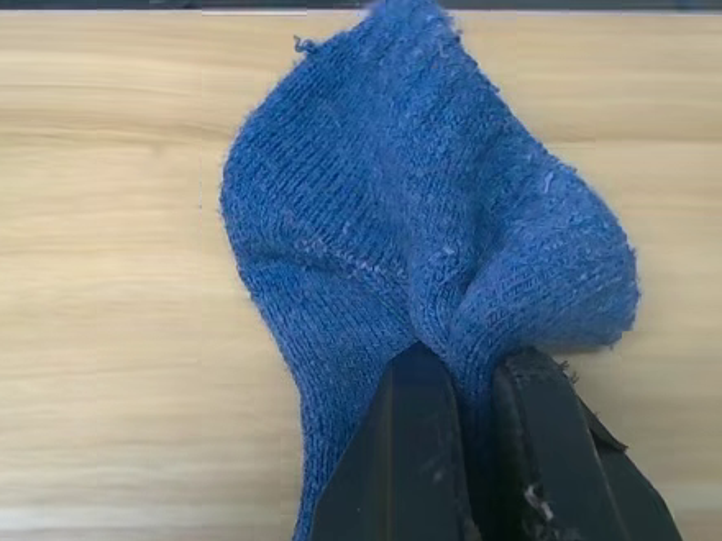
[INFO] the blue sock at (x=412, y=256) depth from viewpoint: 0.097 metres
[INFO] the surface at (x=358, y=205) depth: 0.105 metres
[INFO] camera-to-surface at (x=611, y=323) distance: 0.099 metres
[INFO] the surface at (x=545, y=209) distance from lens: 0.096 metres
